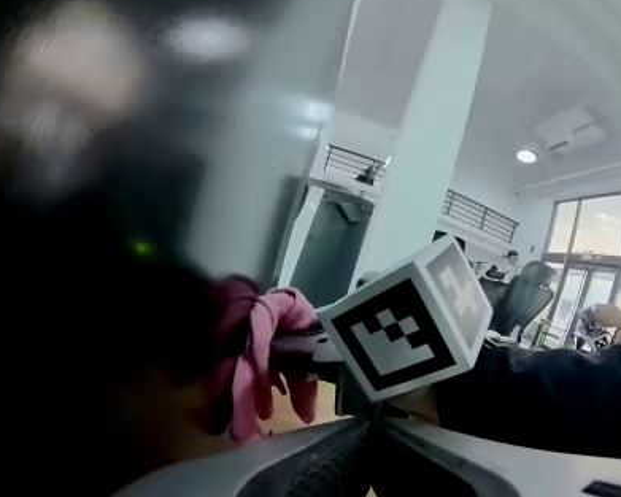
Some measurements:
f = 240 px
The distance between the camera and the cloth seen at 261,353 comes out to 0.2 m.
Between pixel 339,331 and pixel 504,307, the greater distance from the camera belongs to pixel 504,307.
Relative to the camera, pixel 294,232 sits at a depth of 1.3 m.
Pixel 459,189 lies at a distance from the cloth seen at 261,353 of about 7.6 m.
